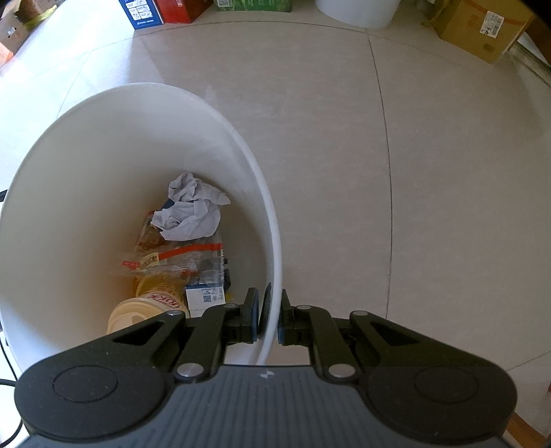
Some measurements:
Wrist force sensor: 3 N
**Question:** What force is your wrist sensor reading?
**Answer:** 3 N

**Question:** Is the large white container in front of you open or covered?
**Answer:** Open at the top

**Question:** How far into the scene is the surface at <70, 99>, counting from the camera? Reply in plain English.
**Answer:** Measured from the camera, the surface at <70, 99> is 476 millimetres away.

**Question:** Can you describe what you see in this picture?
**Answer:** A dark gripper is at the rim of a large white container holding crumpled paper, a clear plastic bag with a red strip and other items, on a pale tiled floor with boxes near the far edge.

